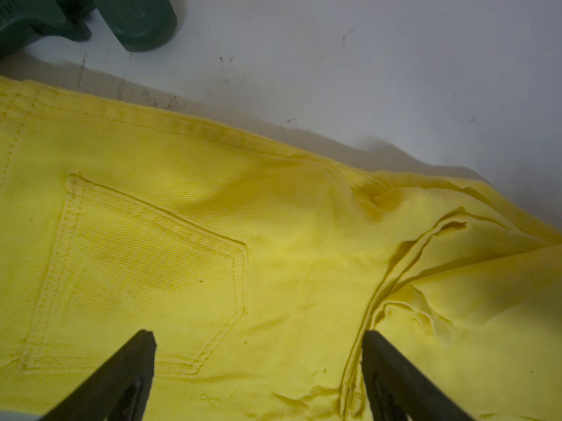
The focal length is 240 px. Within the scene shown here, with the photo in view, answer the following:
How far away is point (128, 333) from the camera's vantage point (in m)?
0.150

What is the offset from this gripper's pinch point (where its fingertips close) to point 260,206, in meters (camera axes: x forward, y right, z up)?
(0.055, -0.005, 0.053)

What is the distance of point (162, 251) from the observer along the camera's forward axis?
0.465ft

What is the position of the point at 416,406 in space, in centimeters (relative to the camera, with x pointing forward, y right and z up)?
(6.8, 3.6, -5.0)

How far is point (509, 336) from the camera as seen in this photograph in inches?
10.71

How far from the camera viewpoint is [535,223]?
253 mm

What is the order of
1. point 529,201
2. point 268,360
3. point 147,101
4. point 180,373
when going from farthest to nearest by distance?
point 529,201 → point 268,360 → point 180,373 → point 147,101

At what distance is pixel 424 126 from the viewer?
20.7cm

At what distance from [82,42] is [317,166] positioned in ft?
0.535

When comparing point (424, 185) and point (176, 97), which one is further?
point (424, 185)

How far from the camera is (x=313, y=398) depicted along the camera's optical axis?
8.75 inches

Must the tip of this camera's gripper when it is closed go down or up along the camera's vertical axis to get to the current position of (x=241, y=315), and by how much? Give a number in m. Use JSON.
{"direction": "down", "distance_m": 0.028}

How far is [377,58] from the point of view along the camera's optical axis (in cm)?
18.5

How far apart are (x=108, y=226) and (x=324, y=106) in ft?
0.543

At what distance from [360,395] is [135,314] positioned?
21.3cm

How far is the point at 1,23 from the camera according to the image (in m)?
0.109

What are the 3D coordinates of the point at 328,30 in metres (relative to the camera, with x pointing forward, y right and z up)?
(0.172, 0.033, 0.121)

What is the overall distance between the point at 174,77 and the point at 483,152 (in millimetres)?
264

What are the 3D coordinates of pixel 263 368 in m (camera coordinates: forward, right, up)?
(0.201, -0.016, -0.126)

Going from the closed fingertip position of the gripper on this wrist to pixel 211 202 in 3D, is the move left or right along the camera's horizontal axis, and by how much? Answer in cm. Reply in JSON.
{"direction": "left", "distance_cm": 3.6}

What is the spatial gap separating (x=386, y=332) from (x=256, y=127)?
0.686 ft

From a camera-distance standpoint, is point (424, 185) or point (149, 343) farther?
point (424, 185)

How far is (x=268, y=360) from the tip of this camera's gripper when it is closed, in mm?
127

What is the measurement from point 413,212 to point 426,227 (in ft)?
0.089

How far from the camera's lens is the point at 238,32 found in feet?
0.509

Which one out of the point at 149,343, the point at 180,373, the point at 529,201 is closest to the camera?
the point at 149,343

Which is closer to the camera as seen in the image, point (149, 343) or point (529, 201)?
point (149, 343)
